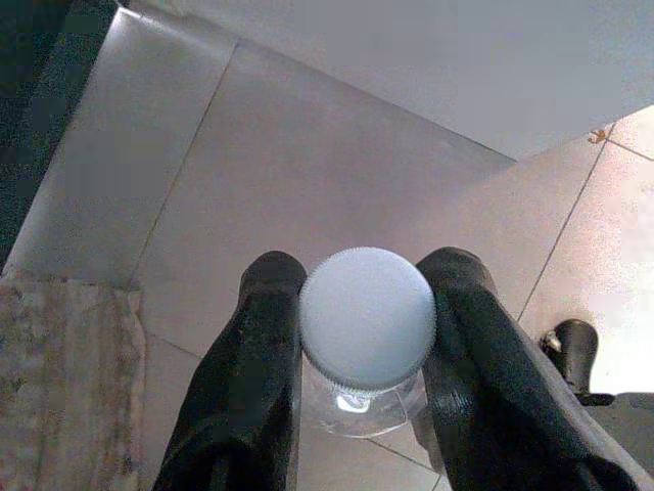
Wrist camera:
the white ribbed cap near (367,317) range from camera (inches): 3.1
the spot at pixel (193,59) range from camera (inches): 27.1
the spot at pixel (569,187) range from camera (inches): 25.3
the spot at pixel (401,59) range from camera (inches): 19.3
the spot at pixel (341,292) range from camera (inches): 3.1
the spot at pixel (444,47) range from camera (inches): 16.4
